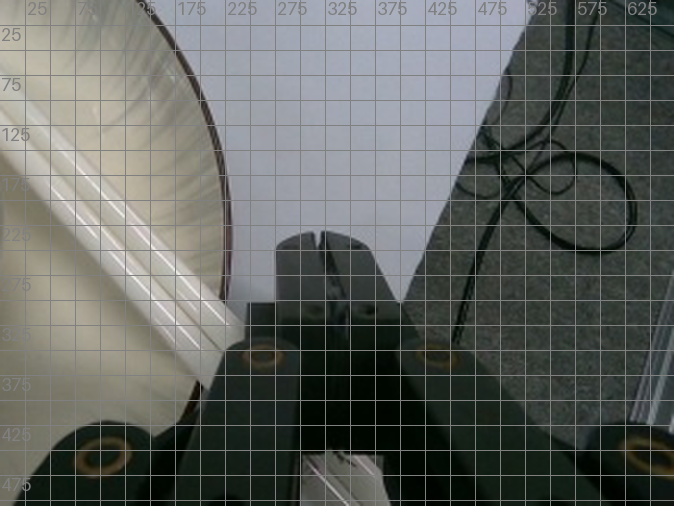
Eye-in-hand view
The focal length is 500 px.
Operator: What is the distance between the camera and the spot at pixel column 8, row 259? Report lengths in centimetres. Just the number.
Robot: 11.7
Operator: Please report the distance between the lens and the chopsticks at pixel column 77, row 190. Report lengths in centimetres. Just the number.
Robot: 9.1
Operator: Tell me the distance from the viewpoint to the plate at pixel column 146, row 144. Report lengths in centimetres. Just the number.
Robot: 12.3
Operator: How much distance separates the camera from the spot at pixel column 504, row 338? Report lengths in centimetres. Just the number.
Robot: 89.4
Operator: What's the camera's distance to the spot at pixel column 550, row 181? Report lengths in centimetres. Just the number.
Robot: 97.9
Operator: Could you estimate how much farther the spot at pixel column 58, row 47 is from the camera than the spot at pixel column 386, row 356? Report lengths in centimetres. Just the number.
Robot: 4.5
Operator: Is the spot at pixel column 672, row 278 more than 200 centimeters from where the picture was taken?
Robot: nope
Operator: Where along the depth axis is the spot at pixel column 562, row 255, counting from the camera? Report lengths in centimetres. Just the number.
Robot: 95.5
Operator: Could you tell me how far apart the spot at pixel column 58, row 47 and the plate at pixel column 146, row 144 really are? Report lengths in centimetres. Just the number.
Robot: 3.7
